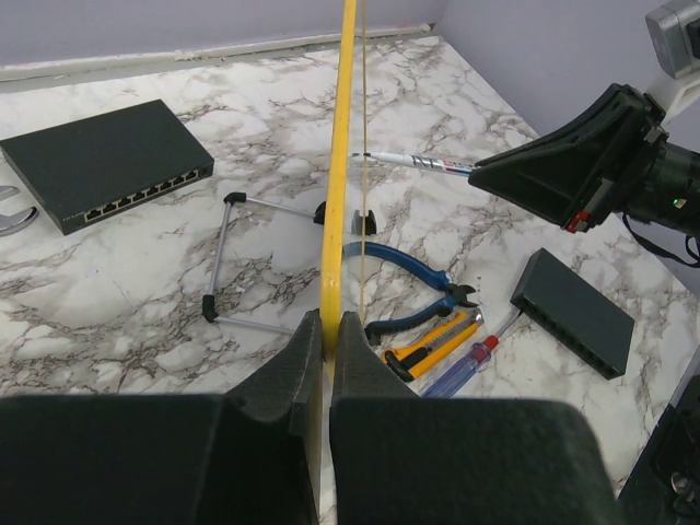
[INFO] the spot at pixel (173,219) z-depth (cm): 42.8
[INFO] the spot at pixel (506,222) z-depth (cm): 61.8
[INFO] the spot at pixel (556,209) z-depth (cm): 33.6
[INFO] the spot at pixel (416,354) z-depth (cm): 42.7
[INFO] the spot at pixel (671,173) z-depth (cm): 30.0
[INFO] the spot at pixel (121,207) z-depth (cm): 40.7
